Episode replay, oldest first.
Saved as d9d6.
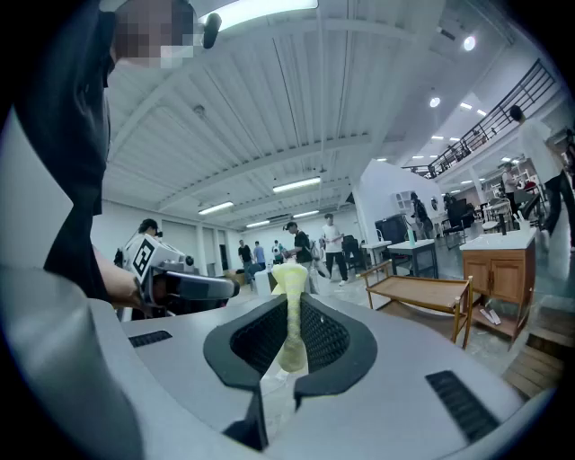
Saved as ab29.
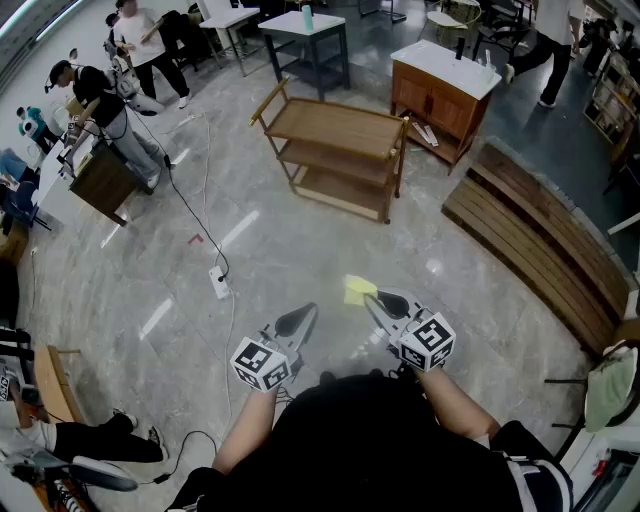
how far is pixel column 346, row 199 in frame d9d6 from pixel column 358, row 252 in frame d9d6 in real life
2.22 metres.
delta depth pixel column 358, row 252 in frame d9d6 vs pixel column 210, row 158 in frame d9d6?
1.63 metres.
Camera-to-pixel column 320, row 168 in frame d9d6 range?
3.20 metres.
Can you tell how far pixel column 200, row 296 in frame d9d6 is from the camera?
0.14 metres.
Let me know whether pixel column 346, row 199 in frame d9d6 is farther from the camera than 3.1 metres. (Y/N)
Y.
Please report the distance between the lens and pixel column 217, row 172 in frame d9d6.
2.53 metres.
